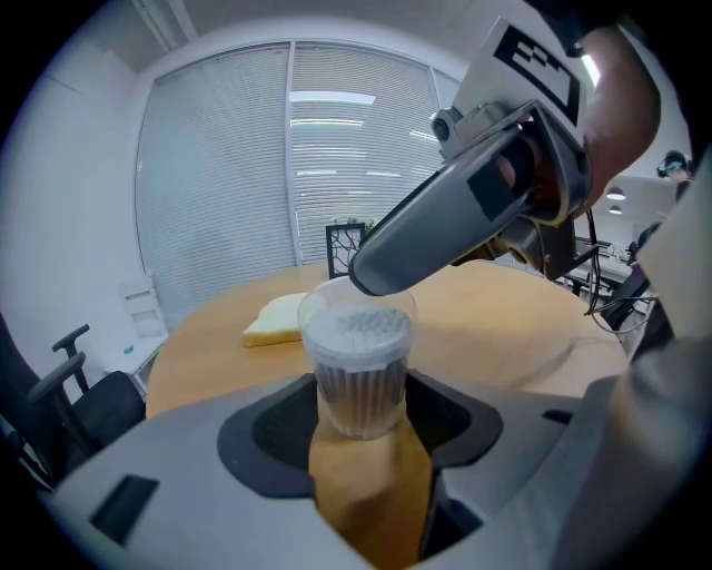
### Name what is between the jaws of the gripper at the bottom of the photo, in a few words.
A clear container of white-tipped sticks

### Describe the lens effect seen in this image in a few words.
Fisheye distortion with dark corners

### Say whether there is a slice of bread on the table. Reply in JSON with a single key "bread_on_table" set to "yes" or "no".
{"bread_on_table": "yes"}

### Which is closer to where the photo was taken from, the spot at (x=463, y=285) or the swab container located at (x=357, y=357)?
swab container located at (x=357, y=357)

